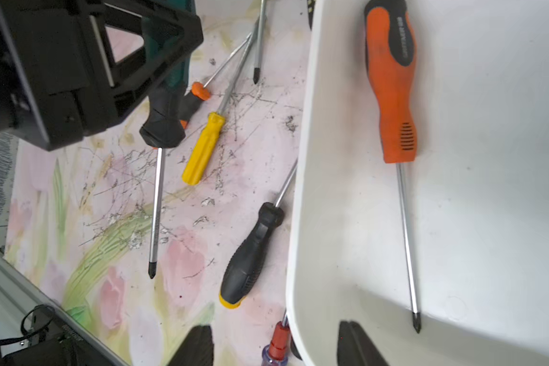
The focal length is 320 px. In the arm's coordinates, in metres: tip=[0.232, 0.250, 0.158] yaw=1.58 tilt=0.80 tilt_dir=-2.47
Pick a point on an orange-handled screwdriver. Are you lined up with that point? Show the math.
Orange-handled screwdriver: at (391, 77)
Spot straight below the gripper: (386, 268)
Gap right in the image ~ 0.014 m
Gap up in the image ~ 0.110 m
Image right, in the arm's axes = (cos(yaw), sin(yaw)) = (cos(1.58), sin(1.58)) = (-0.009, 1.000)
Image up, in the arm's axes = (-sin(yaw), cos(yaw)) = (-1.000, -0.009)
Move = gap right * image right + gap up * image up = 0.014 * (-0.009, 1.000) + 0.110 * (-1.000, -0.009) = (-0.110, 0.013) m
New position = tip + move = (0.232, 0.250) + (-0.110, 0.013) = (0.122, 0.263) m
Distance to move = sqrt((-0.110)**2 + 0.013**2) = 0.111 m
Lined up (within 0.02 m)? 0.111 >= 0.02, so no
